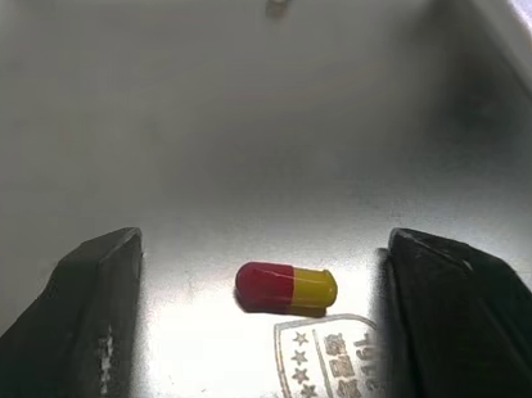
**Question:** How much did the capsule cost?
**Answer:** I can't tell its price from the photo.

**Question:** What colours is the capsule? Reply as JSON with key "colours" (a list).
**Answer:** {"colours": ["red", "yellow"]}

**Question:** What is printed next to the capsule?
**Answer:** A badge with stars

**Question:** Okay, and how long is the red-yellow capsule at (288, 285)? Use a full sentence.
**Answer:** In real life, the red-yellow capsule at (288, 285) is about 1.9 cm long.

